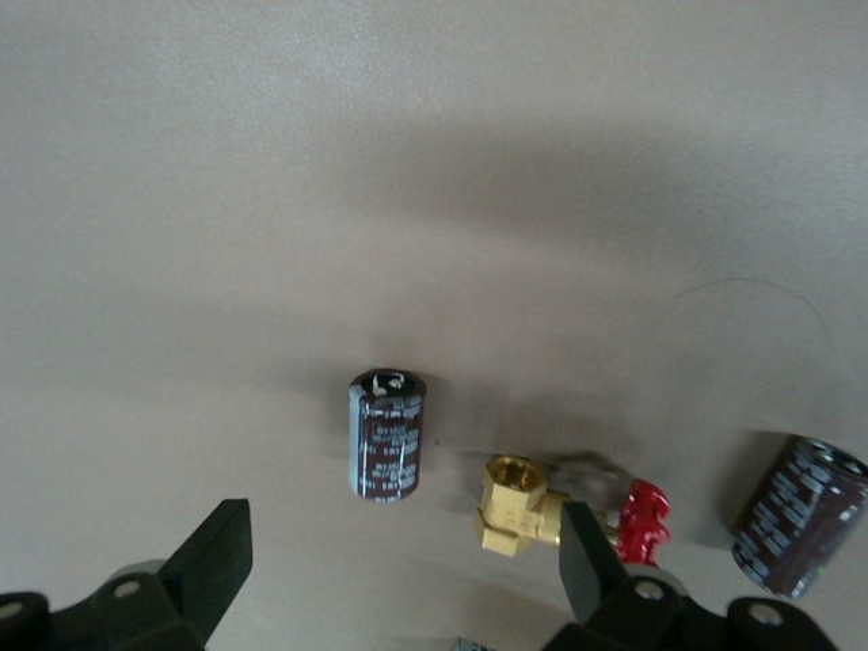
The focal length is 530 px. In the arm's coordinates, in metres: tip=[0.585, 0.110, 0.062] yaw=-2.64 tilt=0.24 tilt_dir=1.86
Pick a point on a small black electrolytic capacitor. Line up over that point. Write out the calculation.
Small black electrolytic capacitor: at (388, 436)
Where the gripper would land: (417, 452)
Error right in the picture: about -0.010 m
Error up in the picture: about 0.010 m
Picture right, in the arm's axes = (cos(yaw), sin(yaw)) = (cos(-2.64), sin(-2.64)) = (-0.877, -0.481)
Picture up, in the arm's axes = (-sin(yaw), cos(yaw)) = (0.481, -0.877)
Move = error right * picture right + error up * picture up = -0.010 * (-0.877, -0.481) + 0.010 * (0.481, -0.877) = (0.014, -0.004) m
New position = tip + move = (0.585, 0.110) + (0.014, -0.004) = (0.599, 0.106) m
Distance to move = sqrt(0.014^2 + (-0.004)^2) = 0.015 m
Lined up to begin with (within 0.02 m)? 0.015 < 0.02, so yes
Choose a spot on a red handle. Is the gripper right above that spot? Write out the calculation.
Red handle: at (643, 521)
Where the gripper would land: (417, 452)
Error right in the picture: about 0.086 m
Error up in the picture: about -0.021 m
Picture right, in the arm's axes = (cos(yaw), sin(yaw)) = (cos(-2.64), sin(-2.64)) = (-0.877, -0.481)
Picture up, in the arm's axes = (-sin(yaw), cos(yaw)) = (0.481, -0.877)
Move = error right * picture right + error up * picture up = 0.086 * (-0.877, -0.481) + (-0.021) * (0.481, -0.877) = (-0.086, -0.023) m
New position = tip + move = (0.585, 0.110) + (-0.086, -0.023) = (0.499, 0.087) m
Distance to move = sqrt((-0.086)^2 + (-0.023)^2) = 0.089 m
Lined up (within 0.02 m)? 0.089 >= 0.02, so no
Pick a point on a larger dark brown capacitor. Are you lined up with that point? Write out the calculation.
Larger dark brown capacitor: at (800, 516)
Where the gripper would land: (417, 452)
Error right in the picture: about 0.154 m
Error up in the picture: about -0.029 m
Picture right, in the arm's axes = (cos(yaw), sin(yaw)) = (cos(-2.64), sin(-2.64)) = (-0.877, -0.481)
Picture up, in the arm's axes = (-sin(yaw), cos(yaw)) = (0.481, -0.877)
Move = error right * picture right + error up * picture up = 0.154 * (-0.877, -0.481) + (-0.029) * (0.481, -0.877) = (-0.149, -0.049) m
New position = tip + move = (0.585, 0.110) + (-0.149, -0.049) = (0.436, 0.061) m
Distance to move = sqrt((-0.149)^2 + (-0.049)^2) = 0.157 m
Lined up (within 0.02 m)? 0.157 >= 0.02, so no
